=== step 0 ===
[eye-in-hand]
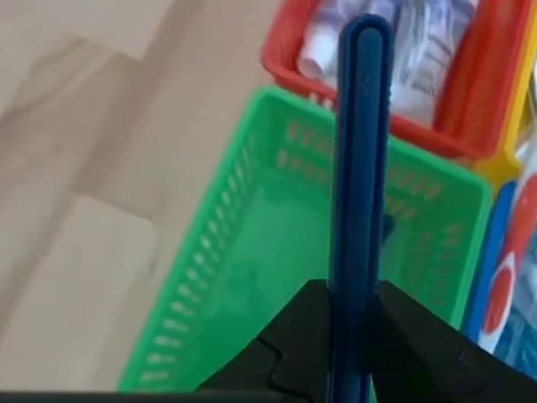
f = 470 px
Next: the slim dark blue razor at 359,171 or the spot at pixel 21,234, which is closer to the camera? slim dark blue razor at 359,171
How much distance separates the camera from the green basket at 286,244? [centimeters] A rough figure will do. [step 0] 24
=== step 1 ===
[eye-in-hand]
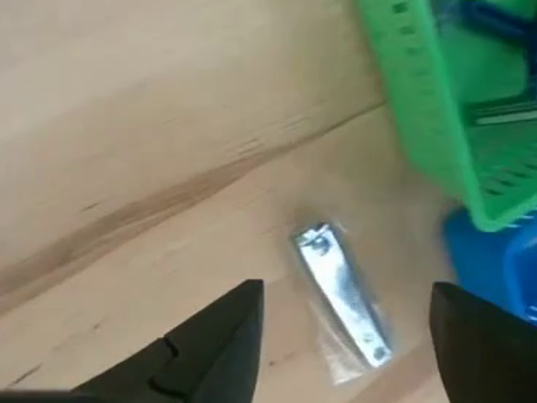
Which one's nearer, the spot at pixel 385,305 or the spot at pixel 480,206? spot at pixel 480,206
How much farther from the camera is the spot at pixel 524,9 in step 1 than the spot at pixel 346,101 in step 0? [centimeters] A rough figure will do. 11
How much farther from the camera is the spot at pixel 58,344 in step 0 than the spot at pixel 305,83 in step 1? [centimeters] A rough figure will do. 3
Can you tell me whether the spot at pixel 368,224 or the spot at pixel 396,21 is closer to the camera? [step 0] spot at pixel 368,224
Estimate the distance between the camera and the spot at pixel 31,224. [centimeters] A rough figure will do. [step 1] 17
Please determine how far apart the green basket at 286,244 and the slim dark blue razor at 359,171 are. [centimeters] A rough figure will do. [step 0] 15
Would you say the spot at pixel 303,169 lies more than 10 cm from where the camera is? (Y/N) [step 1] Y
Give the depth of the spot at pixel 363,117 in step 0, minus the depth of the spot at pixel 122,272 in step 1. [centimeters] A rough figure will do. -9
